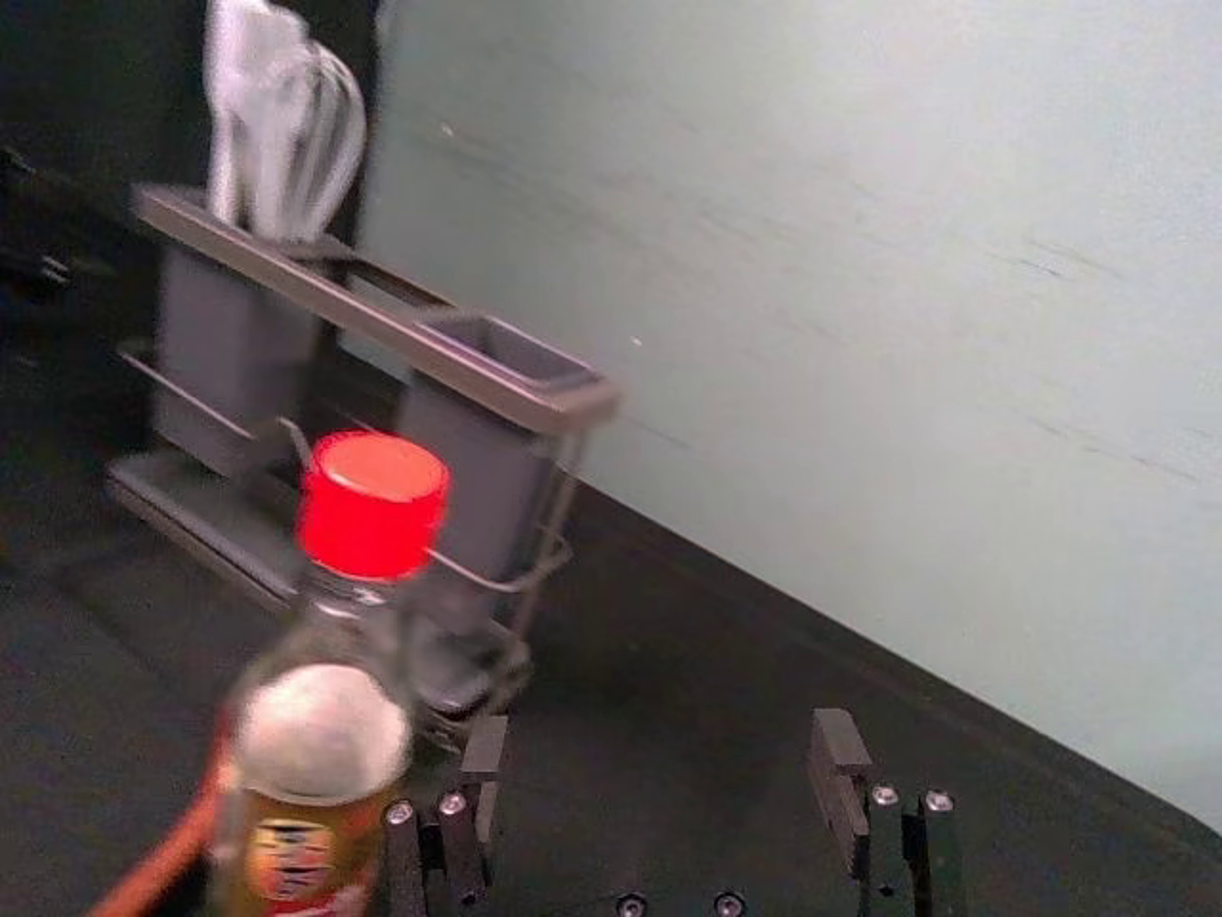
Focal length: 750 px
need width of the cap at (x=375, y=488) ~0.029 m
Depth estimate for the cap at (x=375, y=488), please. ~0.156 m
